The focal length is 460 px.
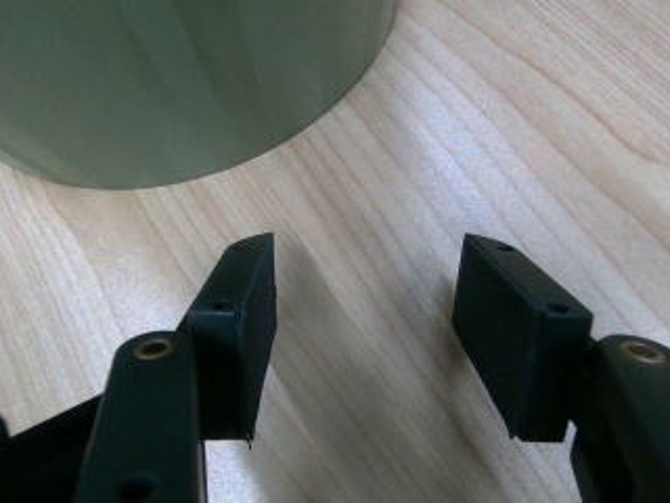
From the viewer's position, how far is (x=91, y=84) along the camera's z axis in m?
0.086

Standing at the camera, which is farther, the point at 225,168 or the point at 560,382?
the point at 225,168

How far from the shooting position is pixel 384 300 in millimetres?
113

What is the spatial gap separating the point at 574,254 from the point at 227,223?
89mm

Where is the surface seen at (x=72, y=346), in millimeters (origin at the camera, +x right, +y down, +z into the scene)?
(-67, 24, 113)

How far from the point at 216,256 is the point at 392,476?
6.8 cm

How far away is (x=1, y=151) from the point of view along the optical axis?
0.111 metres

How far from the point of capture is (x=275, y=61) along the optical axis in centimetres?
10.2

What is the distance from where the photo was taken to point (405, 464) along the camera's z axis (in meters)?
0.100

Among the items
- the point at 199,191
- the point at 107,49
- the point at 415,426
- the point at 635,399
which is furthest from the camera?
the point at 199,191

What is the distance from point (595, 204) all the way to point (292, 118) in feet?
0.270

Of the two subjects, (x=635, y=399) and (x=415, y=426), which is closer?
(x=635, y=399)

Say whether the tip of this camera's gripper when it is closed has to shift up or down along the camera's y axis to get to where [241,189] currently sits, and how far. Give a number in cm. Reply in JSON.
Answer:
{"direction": "up", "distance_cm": 2.4}

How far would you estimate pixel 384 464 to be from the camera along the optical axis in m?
0.100

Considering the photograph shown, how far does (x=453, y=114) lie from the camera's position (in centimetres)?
13.0

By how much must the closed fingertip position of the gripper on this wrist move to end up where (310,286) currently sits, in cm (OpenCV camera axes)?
(-1.2, 0.2, 0.3)

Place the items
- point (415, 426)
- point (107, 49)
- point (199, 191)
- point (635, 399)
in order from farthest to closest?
point (199, 191), point (415, 426), point (107, 49), point (635, 399)

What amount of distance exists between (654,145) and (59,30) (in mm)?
141

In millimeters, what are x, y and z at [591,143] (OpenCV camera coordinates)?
(69, -29, 125)

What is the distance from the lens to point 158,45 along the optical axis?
3.27 inches

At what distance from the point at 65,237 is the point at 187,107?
2.18 inches

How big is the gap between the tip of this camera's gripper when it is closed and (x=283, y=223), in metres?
0.025

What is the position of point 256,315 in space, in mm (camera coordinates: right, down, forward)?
(-14, 11, 79)

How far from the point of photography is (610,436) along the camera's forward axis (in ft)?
0.206

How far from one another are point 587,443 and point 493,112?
0.093 m

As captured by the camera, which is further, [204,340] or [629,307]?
[629,307]

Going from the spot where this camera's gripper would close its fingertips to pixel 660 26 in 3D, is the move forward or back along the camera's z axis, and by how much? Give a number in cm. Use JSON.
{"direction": "forward", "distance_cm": 2.4}
